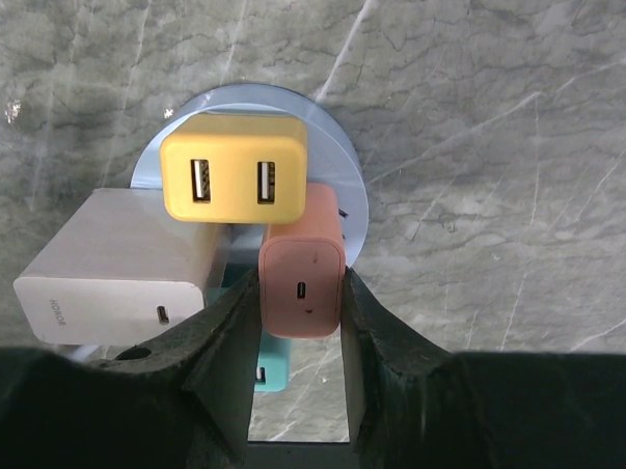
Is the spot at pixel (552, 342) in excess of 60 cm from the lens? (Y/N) N
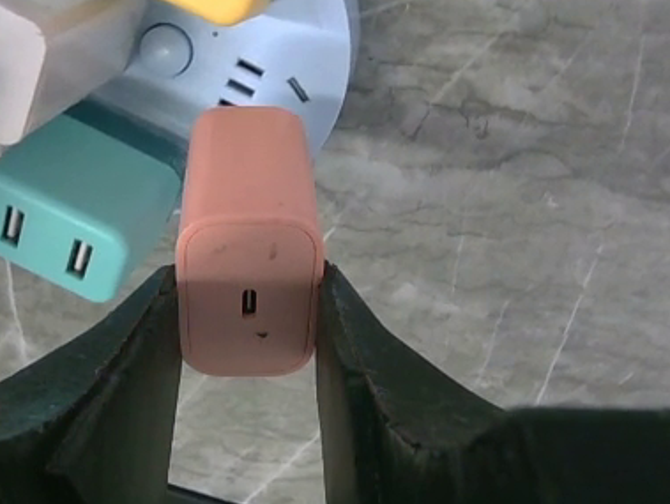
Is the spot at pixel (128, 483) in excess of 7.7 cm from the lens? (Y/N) Y
